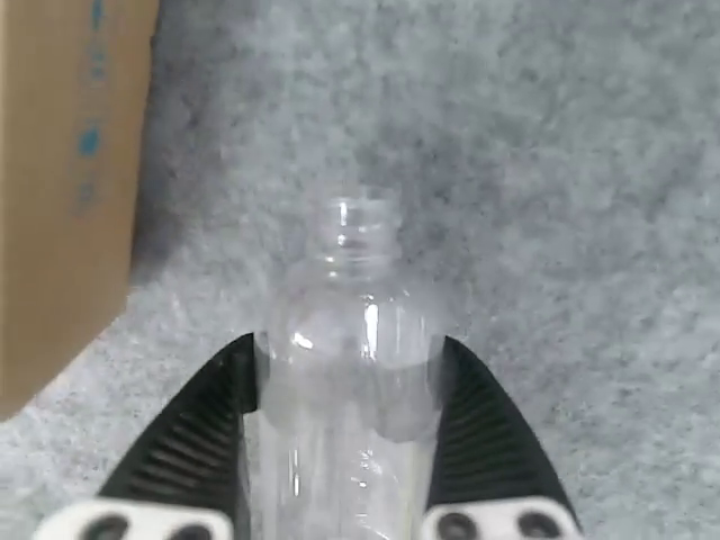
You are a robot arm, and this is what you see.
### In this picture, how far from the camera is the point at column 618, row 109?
approx. 12.2 centimetres

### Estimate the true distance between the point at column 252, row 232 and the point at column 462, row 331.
approx. 6.3 centimetres

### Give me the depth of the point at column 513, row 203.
approx. 12.9 centimetres

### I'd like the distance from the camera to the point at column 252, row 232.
approx. 13.1 centimetres

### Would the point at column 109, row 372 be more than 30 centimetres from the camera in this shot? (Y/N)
N

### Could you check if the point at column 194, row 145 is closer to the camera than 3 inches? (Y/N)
N

